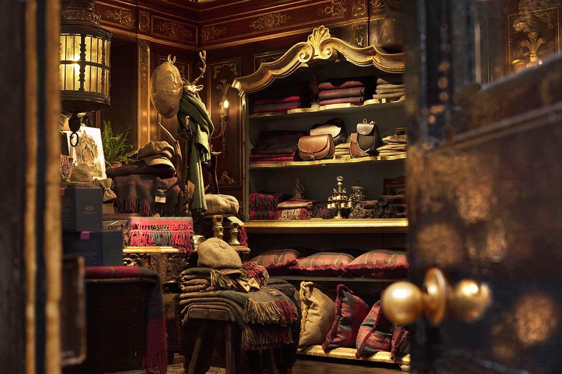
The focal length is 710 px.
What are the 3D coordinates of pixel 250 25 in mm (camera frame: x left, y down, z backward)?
(269, -1417, -6195)

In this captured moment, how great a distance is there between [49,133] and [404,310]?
0.46 meters

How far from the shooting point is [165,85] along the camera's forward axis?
4477 mm

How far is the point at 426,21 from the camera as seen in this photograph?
2.62 feet

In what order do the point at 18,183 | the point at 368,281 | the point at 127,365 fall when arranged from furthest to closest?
1. the point at 368,281
2. the point at 127,365
3. the point at 18,183

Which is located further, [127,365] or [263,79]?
[263,79]

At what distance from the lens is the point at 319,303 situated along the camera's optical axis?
498cm

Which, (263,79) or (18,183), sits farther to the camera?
(263,79)

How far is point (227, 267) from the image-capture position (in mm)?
3705

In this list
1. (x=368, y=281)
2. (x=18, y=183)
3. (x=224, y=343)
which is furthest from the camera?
(x=368, y=281)

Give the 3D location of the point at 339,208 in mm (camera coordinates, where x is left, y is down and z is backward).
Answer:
(-452, 167, -5418)

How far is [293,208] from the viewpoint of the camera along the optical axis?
220 inches

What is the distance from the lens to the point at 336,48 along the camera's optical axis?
533 centimetres

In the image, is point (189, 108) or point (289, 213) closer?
point (189, 108)

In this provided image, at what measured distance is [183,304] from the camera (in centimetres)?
368

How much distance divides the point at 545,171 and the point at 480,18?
0.89 ft

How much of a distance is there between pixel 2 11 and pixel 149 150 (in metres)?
3.47

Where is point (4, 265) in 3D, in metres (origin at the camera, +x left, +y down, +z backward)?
(0.32, 0.09, -0.82)

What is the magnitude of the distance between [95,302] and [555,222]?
57.9 inches

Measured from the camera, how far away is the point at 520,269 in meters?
0.64

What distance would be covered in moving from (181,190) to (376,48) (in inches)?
72.4

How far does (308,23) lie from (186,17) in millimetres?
1246

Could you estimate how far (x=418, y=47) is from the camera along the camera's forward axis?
2.64 ft
